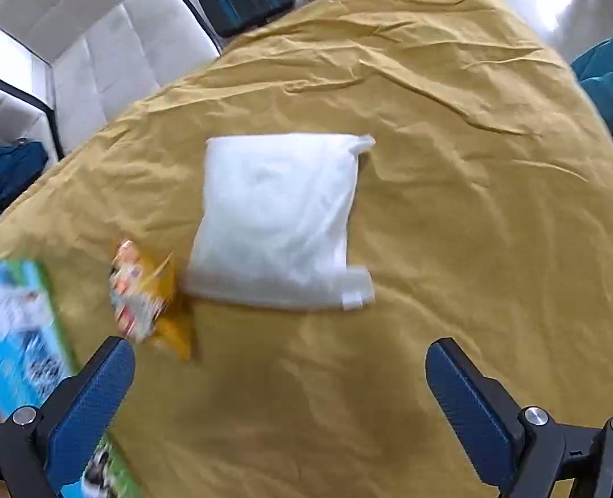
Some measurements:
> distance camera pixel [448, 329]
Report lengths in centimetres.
That's 21.6cm.
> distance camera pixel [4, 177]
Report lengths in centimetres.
That's 58.1cm.
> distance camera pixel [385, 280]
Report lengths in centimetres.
That's 22.4cm.
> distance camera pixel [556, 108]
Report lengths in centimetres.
That's 19.9cm.
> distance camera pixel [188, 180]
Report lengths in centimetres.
That's 24.7cm.
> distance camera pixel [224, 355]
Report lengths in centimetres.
That's 24.5cm.
